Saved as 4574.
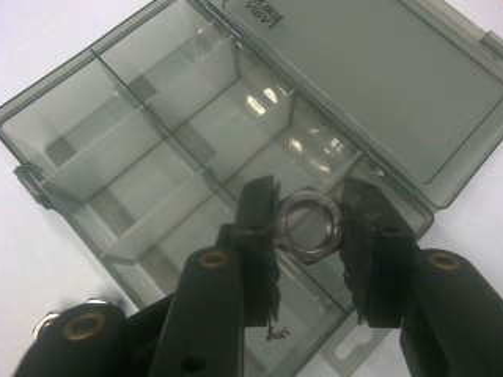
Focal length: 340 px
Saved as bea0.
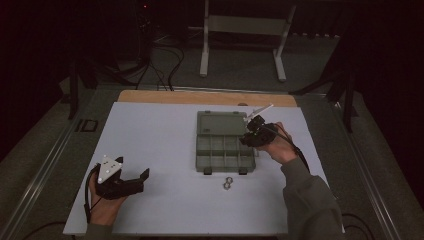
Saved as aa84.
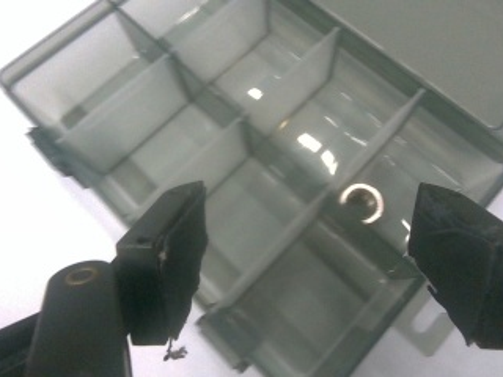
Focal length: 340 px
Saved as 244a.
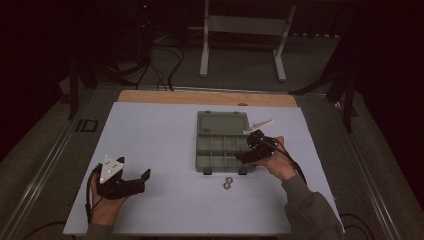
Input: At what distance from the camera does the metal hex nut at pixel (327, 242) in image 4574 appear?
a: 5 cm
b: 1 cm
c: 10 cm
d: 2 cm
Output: c
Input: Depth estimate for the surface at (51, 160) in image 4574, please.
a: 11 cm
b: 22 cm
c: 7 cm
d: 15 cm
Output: b
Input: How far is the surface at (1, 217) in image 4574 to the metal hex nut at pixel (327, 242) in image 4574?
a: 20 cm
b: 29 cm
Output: a
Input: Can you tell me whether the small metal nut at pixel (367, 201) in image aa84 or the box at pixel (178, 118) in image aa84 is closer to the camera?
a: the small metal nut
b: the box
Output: a
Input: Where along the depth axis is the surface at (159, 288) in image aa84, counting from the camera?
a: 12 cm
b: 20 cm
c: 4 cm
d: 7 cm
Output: d
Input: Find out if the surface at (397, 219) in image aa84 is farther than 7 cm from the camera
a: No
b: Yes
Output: b
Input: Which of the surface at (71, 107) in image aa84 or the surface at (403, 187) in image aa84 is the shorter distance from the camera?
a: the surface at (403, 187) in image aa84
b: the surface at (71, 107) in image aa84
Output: a
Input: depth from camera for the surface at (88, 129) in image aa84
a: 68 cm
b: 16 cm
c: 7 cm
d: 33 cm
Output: b
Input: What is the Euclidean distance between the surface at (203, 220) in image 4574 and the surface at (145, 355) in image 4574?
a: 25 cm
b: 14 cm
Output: b
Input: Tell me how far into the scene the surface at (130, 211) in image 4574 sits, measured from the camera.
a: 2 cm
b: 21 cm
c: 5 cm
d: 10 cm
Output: b
